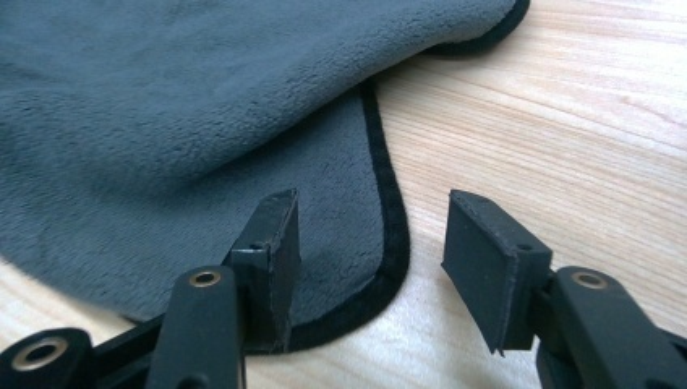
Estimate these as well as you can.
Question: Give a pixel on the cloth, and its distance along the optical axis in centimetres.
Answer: 162,122, 12 cm

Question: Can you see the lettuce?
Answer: No.

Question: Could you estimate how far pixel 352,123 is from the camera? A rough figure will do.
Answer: 15 cm.

